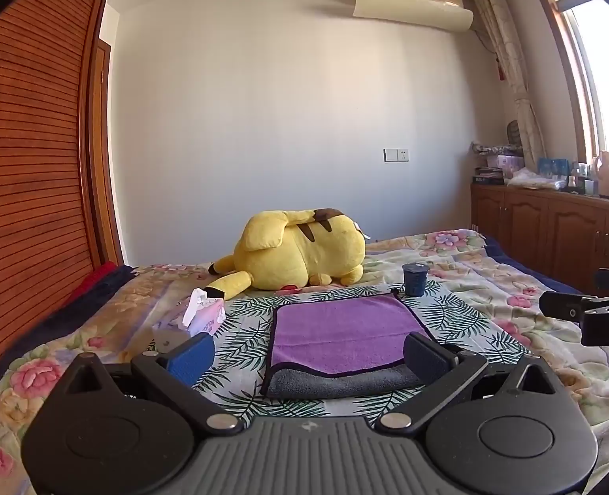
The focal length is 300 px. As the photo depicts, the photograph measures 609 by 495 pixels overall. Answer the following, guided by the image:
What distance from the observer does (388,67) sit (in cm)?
162.5

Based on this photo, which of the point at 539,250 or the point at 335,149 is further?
the point at 335,149

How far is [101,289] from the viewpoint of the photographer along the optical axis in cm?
72.2

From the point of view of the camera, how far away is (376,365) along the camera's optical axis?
15.69 inches

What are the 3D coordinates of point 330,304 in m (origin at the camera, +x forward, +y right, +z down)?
(0.631, 0.057, 0.123)

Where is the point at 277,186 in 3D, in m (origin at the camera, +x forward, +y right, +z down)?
(1.760, -0.165, -0.368)

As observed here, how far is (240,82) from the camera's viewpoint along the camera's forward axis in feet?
5.251

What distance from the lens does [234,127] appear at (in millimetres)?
1662

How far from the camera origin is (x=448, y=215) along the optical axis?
1845 millimetres

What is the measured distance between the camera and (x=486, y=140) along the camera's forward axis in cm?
173.3

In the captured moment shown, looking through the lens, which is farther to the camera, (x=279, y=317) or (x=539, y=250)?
(x=539, y=250)

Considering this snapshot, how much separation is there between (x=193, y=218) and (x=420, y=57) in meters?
1.869

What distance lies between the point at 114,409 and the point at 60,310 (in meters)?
0.765

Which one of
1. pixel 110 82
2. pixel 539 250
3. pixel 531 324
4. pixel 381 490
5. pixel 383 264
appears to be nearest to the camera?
pixel 381 490

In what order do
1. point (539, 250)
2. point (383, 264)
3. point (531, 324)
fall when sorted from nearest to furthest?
point (531, 324) → point (383, 264) → point (539, 250)

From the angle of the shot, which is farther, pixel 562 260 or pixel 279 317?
pixel 562 260

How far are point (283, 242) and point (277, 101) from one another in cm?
123.0

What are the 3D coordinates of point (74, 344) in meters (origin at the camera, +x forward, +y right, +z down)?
(0.446, -0.481, 0.189)

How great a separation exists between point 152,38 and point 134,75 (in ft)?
0.994

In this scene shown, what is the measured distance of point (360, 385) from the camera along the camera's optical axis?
347 millimetres

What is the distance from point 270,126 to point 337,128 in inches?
16.14

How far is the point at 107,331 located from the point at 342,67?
1845 mm

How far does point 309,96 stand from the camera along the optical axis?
1651 millimetres
